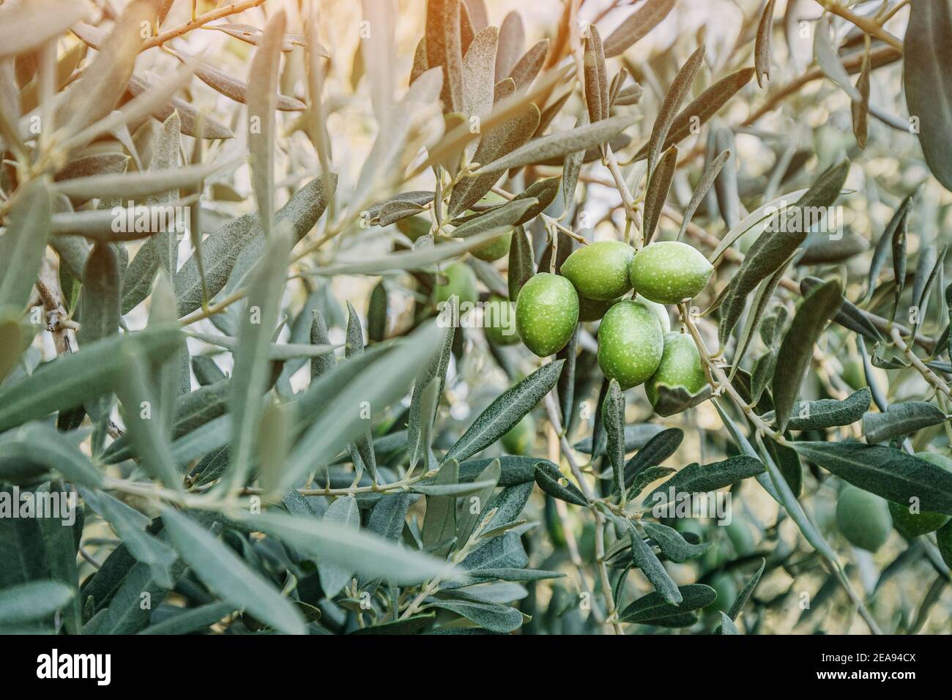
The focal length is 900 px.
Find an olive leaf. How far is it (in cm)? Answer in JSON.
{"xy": [802, 347], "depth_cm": 22.3}
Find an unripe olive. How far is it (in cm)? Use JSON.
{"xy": [629, 343], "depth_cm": 25.2}
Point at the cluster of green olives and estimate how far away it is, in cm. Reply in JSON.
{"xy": [605, 301], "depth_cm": 27.6}
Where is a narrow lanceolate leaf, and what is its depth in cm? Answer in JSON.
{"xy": [256, 354], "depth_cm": 17.0}
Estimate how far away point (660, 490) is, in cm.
26.2
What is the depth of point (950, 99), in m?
0.237
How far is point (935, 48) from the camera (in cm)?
23.5
